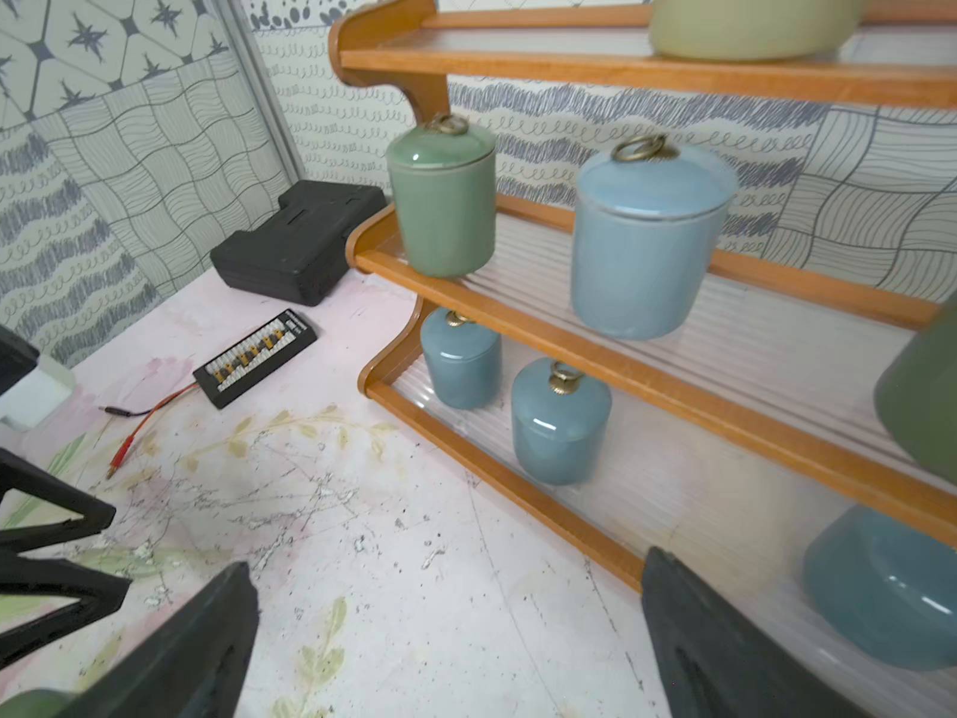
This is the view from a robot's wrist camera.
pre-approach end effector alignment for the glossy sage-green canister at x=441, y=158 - Left: 0.5 centimeters, up: 7.6 centimeters.
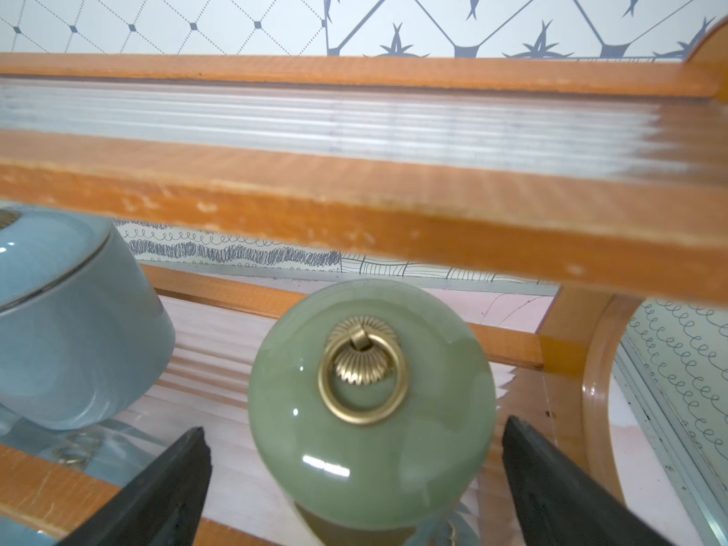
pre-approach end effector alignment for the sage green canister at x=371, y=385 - Right: 0.4 centimeters, up: 2.8 centimeters.
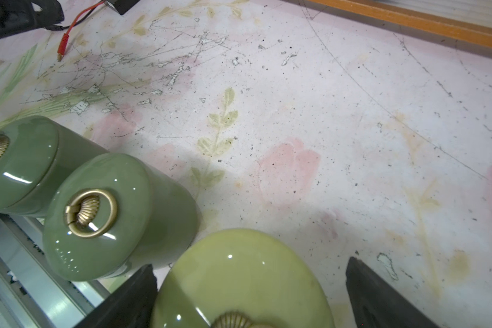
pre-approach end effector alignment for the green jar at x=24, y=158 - Left: 17.0 centimeters, up: 2.3 centimeters.
